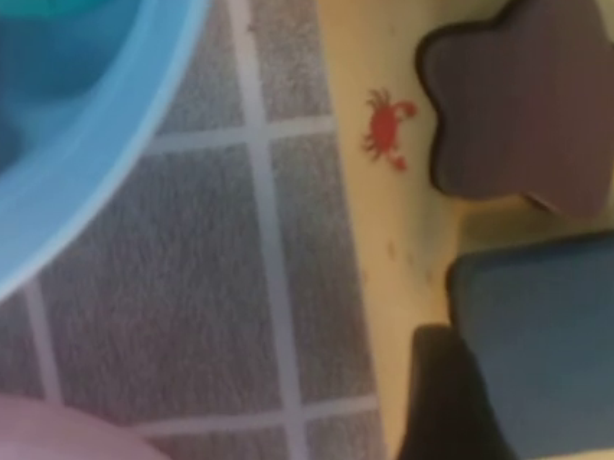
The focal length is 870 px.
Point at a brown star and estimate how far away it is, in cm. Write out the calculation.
Position in the image: (541, 95)
Endpoints: (457, 23), (606, 199)
Span in pixels = √((606 − 457)² + (199 − 23)²) = 231 px
True span ≈ 3.6 cm
Depth = focal length × true span ÷ span in pixels = 870 × 3.6 ÷ 231 = 13.6 cm
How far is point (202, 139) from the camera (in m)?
0.140
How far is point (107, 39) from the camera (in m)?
0.132
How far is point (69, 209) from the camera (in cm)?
9.8
